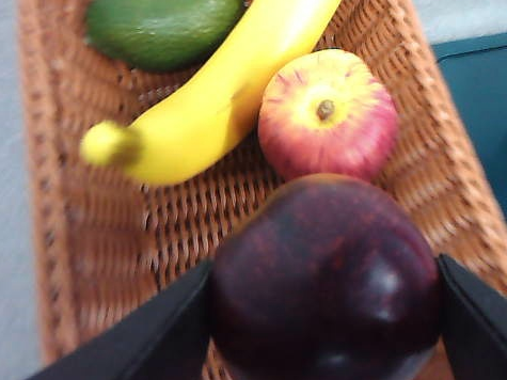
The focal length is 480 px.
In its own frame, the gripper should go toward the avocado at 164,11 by 8.6cm to the left and 5.2cm up.
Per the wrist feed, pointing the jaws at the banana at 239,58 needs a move up.
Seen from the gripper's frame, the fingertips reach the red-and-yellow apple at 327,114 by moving 0.1cm to the left, 0.9cm up and 11.3cm forward.
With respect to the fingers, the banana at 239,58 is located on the left.
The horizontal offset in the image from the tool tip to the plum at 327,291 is 0.1cm to the left.
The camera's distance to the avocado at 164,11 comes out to 25.4cm.
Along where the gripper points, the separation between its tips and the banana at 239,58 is 15.0cm.
